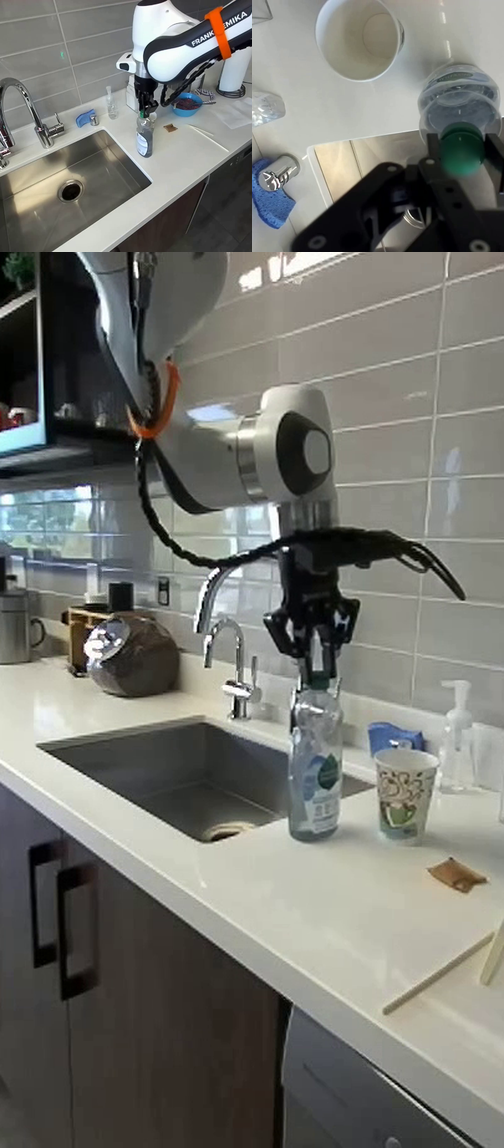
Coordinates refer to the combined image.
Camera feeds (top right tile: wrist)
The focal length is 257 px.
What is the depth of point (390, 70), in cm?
38.0
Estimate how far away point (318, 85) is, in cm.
40.5
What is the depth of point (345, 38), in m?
0.32
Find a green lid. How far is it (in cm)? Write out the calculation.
Position in the image: (462, 150)
Endpoints: (460, 122), (464, 175)
Apparent size = sqrt((464 - 460)**2 + (175 - 122)**2) = 53 px
Physical size ~ 3.6 cm
Distance = focal length * physical size / apparent size = 257 * 3.6 / 53 = 17.5 cm
